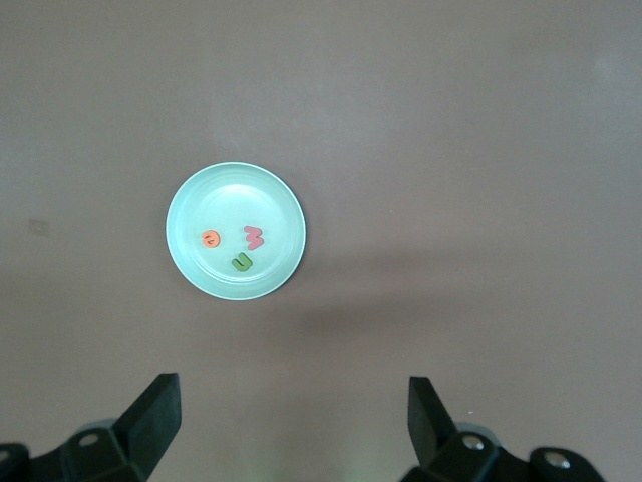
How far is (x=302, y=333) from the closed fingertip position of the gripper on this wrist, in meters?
0.442

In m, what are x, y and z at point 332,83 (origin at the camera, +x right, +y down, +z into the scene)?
(0.012, -0.221, 0.538)

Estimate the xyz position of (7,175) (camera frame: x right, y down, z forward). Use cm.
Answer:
(-46.4, -9.9, 56.5)

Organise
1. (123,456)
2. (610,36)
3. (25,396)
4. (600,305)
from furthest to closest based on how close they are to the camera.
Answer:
1. (25,396)
2. (600,305)
3. (610,36)
4. (123,456)

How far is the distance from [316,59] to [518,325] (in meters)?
0.491

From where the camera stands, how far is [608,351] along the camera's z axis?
0.593 meters

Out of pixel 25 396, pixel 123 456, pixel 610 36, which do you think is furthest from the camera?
pixel 25 396

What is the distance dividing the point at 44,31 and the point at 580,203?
31.27 inches

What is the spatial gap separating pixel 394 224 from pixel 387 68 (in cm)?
21.7

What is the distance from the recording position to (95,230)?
57.7cm

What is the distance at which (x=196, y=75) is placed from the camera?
0.539 meters

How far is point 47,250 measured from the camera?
1.911 ft

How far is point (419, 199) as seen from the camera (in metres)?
0.563

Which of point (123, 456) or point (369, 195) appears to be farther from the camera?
point (369, 195)

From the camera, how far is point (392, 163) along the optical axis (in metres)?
0.555

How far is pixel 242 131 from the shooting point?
1.807ft

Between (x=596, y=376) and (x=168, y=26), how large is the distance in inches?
32.17

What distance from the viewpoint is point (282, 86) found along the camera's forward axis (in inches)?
21.26

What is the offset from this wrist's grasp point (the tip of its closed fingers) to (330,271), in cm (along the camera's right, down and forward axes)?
(2.1, -1.6, 41.8)

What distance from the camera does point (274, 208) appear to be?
56.3 cm

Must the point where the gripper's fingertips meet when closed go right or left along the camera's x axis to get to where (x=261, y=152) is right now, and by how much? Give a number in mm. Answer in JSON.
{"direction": "left", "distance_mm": 78}

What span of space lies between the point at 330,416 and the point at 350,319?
0.541ft

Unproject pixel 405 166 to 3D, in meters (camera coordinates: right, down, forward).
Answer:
(0.118, -0.109, 0.556)

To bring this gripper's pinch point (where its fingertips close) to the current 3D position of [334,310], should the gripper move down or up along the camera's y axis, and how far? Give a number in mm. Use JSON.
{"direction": "down", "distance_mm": 44}

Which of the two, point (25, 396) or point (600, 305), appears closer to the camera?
point (600, 305)

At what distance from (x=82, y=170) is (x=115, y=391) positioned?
0.349m

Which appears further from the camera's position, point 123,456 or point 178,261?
point 178,261
